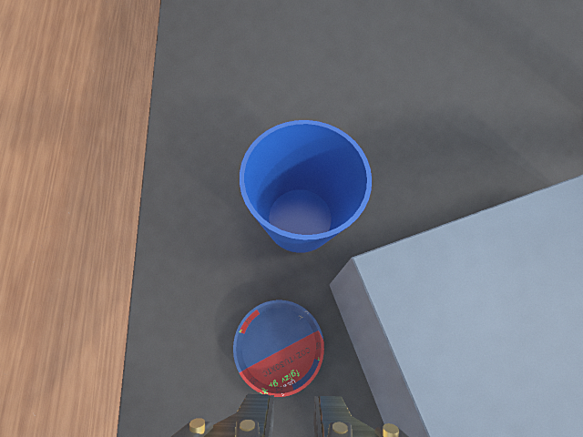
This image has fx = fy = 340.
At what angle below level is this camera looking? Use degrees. 70
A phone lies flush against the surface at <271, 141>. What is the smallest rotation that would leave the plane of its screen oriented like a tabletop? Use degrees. 81
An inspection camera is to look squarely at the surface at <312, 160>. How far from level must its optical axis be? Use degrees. 9
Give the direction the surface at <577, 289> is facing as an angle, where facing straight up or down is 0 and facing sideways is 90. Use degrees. 0
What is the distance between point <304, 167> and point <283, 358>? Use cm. 15
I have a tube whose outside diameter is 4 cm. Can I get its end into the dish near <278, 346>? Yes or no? yes
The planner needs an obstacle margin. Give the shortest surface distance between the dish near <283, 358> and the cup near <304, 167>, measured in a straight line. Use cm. 4
